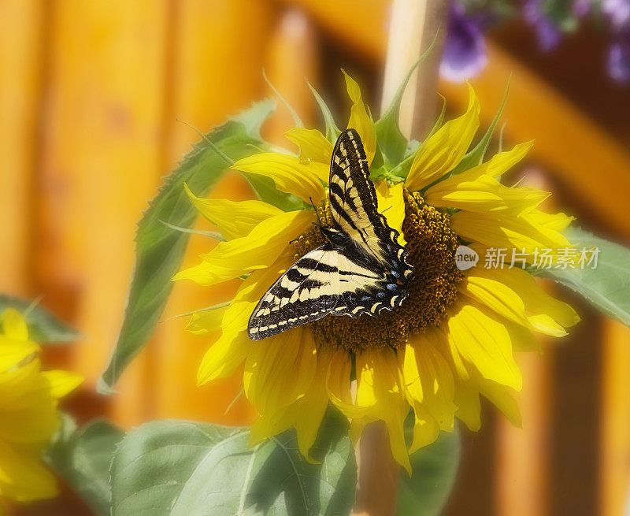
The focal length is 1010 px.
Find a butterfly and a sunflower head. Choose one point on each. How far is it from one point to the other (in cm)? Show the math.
Butterfly: pixel (343, 256), depth: about 34.8 cm
Sunflower head: pixel (437, 302), depth: about 36.1 cm
Offset across the image: about 3.8 cm
Depth offset = 36.1 - 34.8 = 1.3 cm
Straight-line distance = sqrt(offset across the image^2 + depth offset^2) = sqrt(3.8^2 + 1.3^2) = 4.0 cm
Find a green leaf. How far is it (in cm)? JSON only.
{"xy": [175, 242], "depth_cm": 37.0}
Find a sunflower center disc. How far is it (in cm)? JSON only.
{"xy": [420, 289], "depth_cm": 36.0}
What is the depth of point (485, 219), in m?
0.34
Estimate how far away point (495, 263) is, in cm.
35.0
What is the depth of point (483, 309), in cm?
35.7
